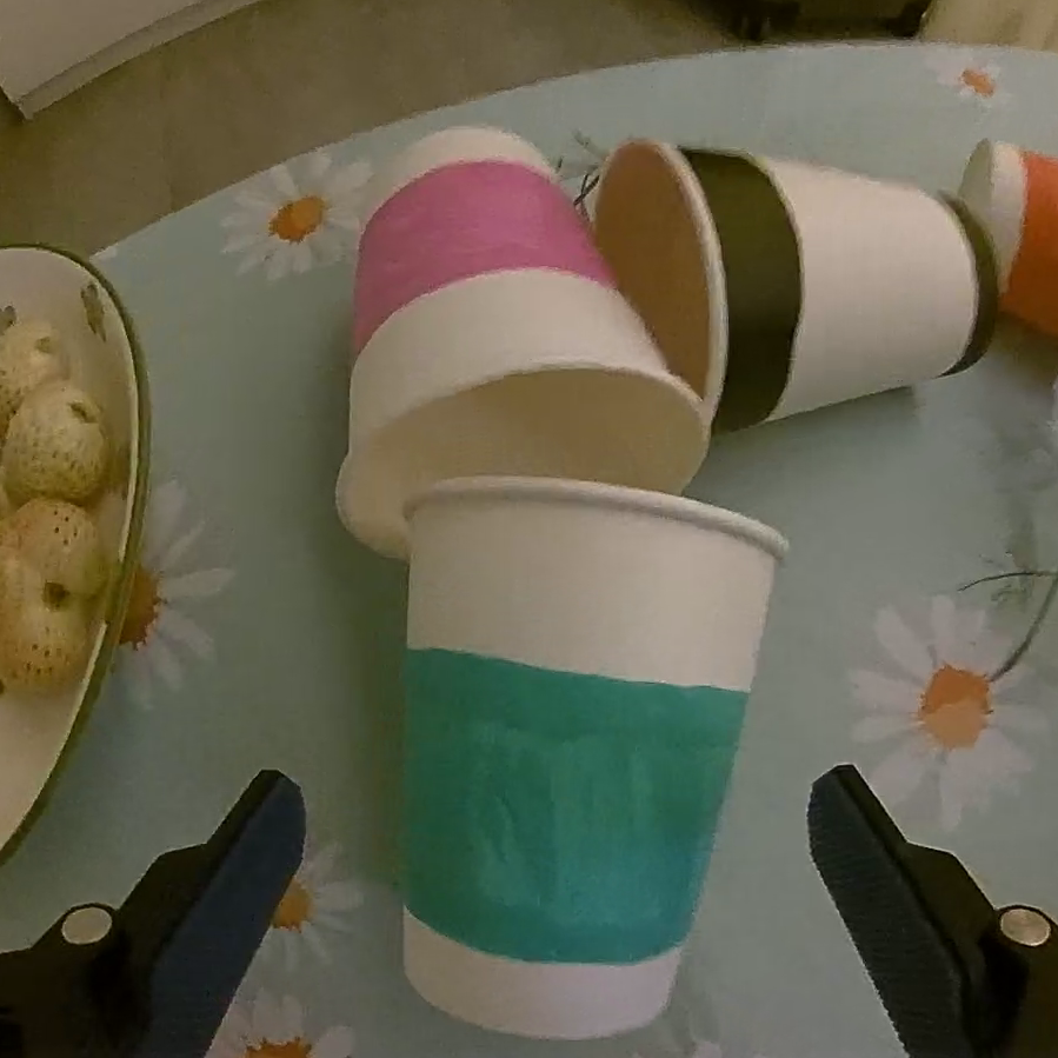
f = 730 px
Q: How far from the camera would you say the cup near (x=583, y=624) is? Answer in a sentence.
A: By my estimate, the cup near (x=583, y=624) is 10.8 centimeters from the camera.
Q: Estimate the cup near (x=583, y=624)'s real width, not how big it looks in the image. Answer in a sentence.
A: For the cup near (x=583, y=624), the width is 5.6 centimeters.
